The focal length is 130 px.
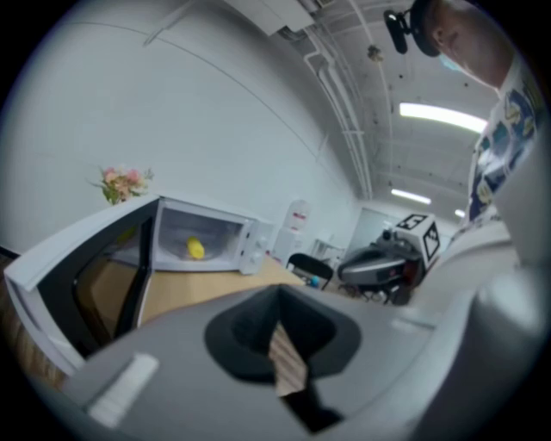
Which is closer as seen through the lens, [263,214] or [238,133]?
[238,133]

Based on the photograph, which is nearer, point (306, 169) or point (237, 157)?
point (237, 157)

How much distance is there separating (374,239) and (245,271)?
588.5 centimetres

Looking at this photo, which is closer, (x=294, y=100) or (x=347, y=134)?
(x=294, y=100)

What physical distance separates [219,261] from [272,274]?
284 mm

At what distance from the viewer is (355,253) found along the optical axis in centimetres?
21.4

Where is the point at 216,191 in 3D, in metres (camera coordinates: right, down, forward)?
(-0.570, -0.274, 1.150)

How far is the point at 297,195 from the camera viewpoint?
2084 mm

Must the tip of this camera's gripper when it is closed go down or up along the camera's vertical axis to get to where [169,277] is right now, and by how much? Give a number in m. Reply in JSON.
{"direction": "down", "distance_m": 0.129}

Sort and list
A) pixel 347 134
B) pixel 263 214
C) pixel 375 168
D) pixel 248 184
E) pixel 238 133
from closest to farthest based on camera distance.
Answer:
pixel 238 133
pixel 248 184
pixel 263 214
pixel 347 134
pixel 375 168

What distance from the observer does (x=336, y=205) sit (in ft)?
11.071

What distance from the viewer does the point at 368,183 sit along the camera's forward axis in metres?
3.460

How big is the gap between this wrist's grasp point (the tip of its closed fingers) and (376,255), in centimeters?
19.0

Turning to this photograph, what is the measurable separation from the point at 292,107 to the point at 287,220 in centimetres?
166.8

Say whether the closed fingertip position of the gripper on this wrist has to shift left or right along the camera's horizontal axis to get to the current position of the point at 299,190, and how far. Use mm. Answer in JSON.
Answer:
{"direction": "right", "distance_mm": 358}

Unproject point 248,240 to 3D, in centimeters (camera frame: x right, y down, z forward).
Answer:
(-11.3, 8.1, 50.8)

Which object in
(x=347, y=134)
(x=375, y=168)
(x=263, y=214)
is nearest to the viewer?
(x=263, y=214)

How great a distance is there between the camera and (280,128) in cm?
144.2

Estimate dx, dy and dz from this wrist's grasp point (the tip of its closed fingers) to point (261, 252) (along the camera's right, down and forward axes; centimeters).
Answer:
(-7.3, 8.2, 42.2)

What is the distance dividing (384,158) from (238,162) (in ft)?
14.382

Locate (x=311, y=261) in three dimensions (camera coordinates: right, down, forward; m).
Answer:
(0.311, 0.370, 1.124)

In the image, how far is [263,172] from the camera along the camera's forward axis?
4.851 ft

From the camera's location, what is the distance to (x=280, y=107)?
133.5 cm

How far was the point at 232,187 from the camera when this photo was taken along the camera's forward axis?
1255mm

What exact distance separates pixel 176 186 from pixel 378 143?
442.6 cm

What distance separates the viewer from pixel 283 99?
132.5 centimetres

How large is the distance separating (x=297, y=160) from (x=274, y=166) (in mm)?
490
